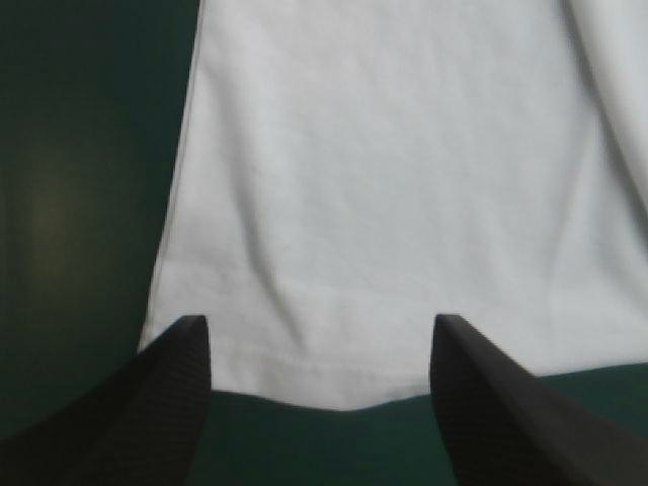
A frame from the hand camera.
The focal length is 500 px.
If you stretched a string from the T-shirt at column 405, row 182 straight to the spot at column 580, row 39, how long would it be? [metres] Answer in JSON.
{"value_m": 0.092}

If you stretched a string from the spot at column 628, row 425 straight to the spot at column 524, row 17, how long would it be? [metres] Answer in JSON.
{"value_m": 0.195}

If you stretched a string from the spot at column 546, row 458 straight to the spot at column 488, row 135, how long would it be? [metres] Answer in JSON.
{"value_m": 0.163}

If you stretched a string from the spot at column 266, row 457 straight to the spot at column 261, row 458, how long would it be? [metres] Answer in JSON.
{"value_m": 0.002}

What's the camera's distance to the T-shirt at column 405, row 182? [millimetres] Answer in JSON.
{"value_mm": 207}

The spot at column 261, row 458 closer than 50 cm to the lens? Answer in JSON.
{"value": true}

